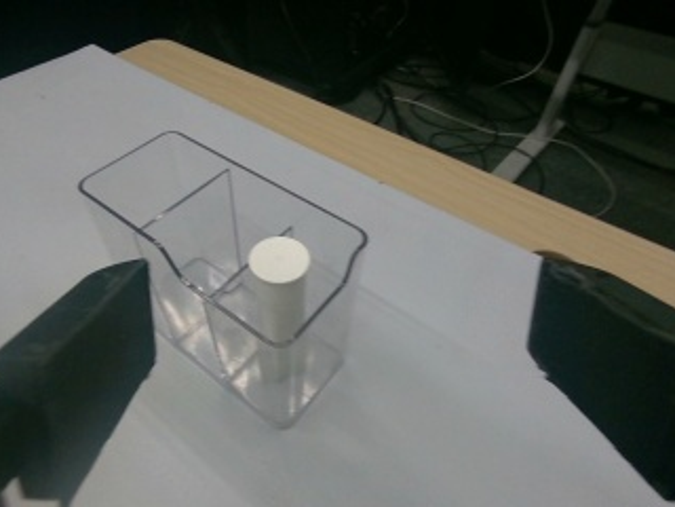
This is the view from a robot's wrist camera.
If the organizer near (186,208) is the target, which direction of camera turn would worsen the aim, left or right?
right
If you covered the right half of this photo with your hand, would most of the organizer near (186,208) still be visible?
yes
